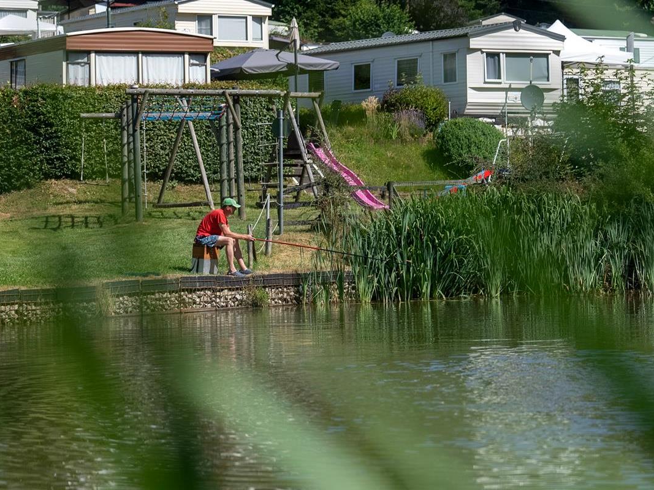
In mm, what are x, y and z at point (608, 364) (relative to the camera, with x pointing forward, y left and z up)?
(602, -120, -51)

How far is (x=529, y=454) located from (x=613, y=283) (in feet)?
19.3

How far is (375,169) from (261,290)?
15.5 m

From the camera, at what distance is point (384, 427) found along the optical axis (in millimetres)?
665

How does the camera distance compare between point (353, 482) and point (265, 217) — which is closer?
point (353, 482)

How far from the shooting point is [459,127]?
34.7 m

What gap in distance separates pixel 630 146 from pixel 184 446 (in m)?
0.24

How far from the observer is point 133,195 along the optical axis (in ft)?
2.81

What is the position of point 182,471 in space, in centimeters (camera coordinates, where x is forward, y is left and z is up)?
(58, 6, -9)

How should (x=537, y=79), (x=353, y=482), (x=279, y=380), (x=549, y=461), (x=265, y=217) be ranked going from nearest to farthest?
(x=353, y=482) → (x=279, y=380) → (x=549, y=461) → (x=265, y=217) → (x=537, y=79)

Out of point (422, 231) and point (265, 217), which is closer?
point (422, 231)

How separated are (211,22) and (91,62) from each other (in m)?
18.6

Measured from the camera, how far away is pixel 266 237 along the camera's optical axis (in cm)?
2012

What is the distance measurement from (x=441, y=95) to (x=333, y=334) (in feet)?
84.7

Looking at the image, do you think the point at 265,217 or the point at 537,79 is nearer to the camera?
the point at 265,217

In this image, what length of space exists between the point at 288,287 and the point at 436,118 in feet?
68.1

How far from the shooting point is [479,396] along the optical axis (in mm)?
9790

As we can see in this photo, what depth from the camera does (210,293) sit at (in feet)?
56.5

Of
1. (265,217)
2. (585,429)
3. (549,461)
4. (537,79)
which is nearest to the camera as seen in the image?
(585,429)

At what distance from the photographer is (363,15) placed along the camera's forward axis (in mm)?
57157

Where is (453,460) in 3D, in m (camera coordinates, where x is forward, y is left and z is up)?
(0.87, -0.08, -0.13)

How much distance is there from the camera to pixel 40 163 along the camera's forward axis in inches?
68.9

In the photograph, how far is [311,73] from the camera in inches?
1785
